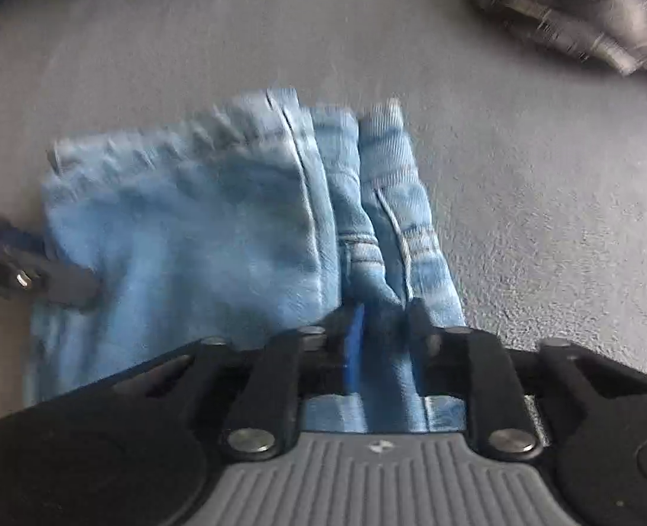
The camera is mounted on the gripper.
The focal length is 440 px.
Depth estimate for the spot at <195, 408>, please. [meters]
It's roughly 0.072 meters from the lens.
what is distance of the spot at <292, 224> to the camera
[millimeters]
It's about 159 millimeters away.
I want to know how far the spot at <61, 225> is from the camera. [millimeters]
Depth: 174 millimeters.
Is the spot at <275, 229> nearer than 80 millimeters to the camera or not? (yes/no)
No
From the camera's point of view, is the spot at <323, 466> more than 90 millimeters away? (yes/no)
No
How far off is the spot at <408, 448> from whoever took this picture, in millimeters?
Around 60 millimeters.
